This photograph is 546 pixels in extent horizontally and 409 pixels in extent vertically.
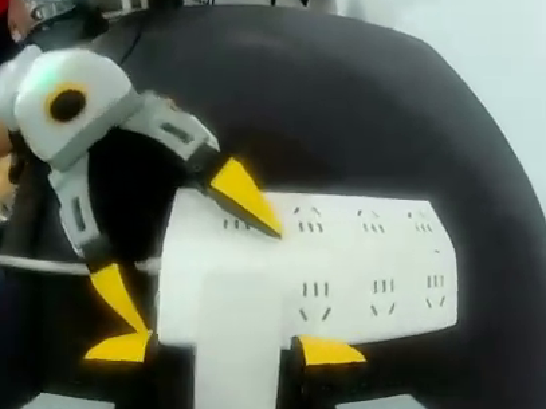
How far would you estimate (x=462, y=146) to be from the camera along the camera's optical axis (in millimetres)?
314

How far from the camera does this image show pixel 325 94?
12.17 inches

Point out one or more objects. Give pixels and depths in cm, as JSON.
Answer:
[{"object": "strip", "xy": [370, 271], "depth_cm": 16.5}, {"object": "plug", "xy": [236, 393], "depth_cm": 8.7}]

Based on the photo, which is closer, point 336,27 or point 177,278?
point 177,278

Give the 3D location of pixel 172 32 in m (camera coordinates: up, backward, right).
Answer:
(0.266, -0.358, -0.143)

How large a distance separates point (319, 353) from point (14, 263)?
0.215 metres

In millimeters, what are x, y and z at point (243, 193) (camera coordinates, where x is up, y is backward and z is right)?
(6, -153, -16)

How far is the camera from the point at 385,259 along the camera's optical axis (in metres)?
0.171

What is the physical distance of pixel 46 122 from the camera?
117 millimetres

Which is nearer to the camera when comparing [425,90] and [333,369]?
[333,369]

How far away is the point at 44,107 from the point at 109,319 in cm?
13.8

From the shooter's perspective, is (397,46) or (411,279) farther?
(397,46)

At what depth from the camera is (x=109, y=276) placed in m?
0.135

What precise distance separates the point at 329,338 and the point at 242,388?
0.237 ft

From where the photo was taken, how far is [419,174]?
0.870 ft

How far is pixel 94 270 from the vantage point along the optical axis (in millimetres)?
135

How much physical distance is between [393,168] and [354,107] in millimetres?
88

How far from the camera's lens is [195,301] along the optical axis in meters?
0.141
